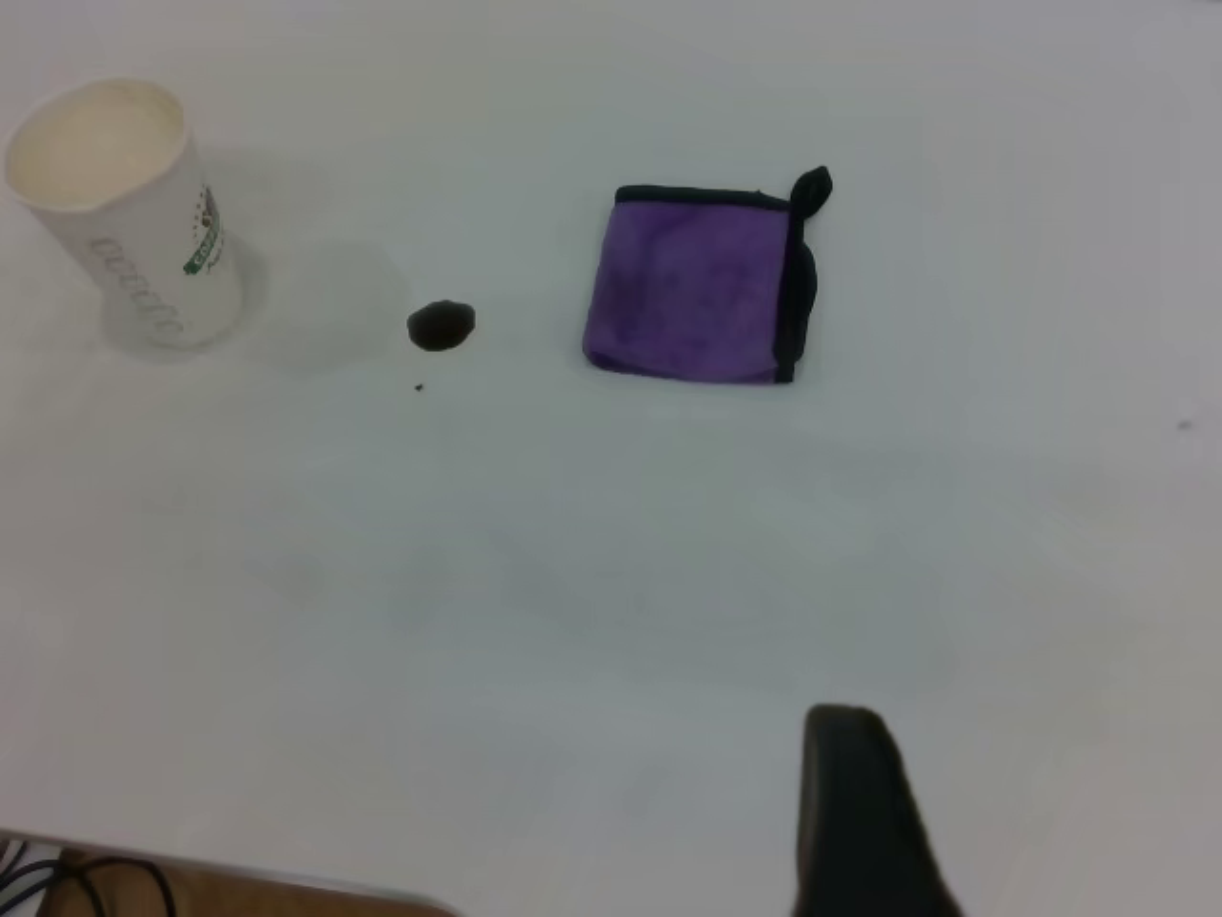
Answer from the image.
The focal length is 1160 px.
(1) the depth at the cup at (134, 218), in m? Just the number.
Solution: 0.517
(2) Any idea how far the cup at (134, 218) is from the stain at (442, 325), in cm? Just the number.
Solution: 15.7
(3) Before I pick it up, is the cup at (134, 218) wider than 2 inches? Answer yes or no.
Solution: yes
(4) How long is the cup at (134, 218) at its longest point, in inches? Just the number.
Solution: 5.2
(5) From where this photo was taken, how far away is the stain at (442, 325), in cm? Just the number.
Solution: 60.9
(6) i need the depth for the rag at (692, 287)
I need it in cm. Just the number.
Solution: 59.9
